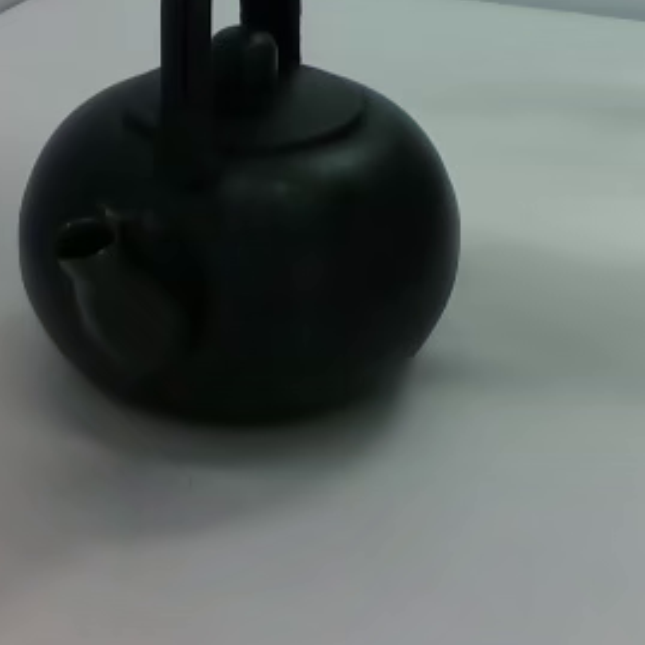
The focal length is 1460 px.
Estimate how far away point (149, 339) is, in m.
0.380
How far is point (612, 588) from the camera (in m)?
0.370
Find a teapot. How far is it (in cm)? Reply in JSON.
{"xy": [240, 214], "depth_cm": 39.2}
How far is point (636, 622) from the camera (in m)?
0.359
